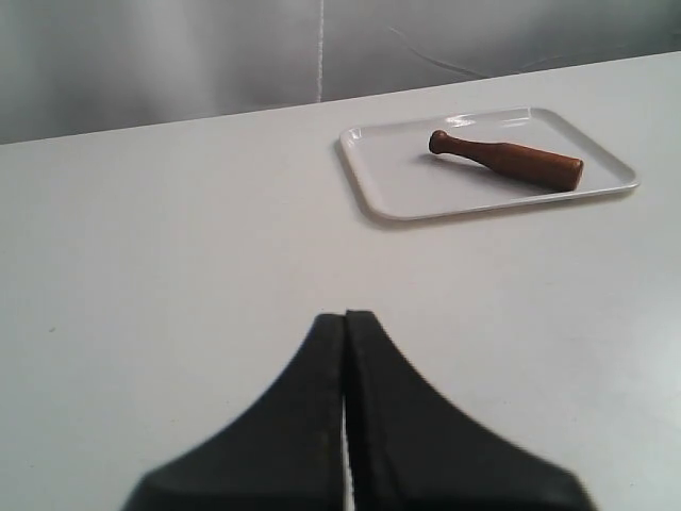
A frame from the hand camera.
Query: When you look at this photo, can you tell me which of the two, the point at (311, 38) or the point at (553, 280), is positioned farther away from the camera that took it?
(a) the point at (553, 280)
(b) the point at (311, 38)
Result: (b) the point at (311, 38)
Query: What's the depth to the point at (441, 325)?
(a) 59.2 centimetres
(b) 35.2 centimetres
Result: (b) 35.2 centimetres
Query: Can you tell if the point at (29, 325) is closer to the camera than the point at (627, 104)?
(a) Yes
(b) No
Result: (a) Yes
Query: Could you check if the point at (615, 146) is closer to the camera than 100 centimetres?
(a) No
(b) Yes
Result: (b) Yes
Query: The point at (627, 104) and the point at (619, 389): distance?
(a) 38.4 centimetres
(b) 58.2 centimetres
(c) 133.7 centimetres
(d) 88.2 centimetres
Result: (a) 38.4 centimetres
Query: Camera distance of the point at (619, 389)?
(a) 86.5 centimetres
(b) 18.7 centimetres
(c) 31.2 centimetres
(d) 51.9 centimetres
Result: (c) 31.2 centimetres
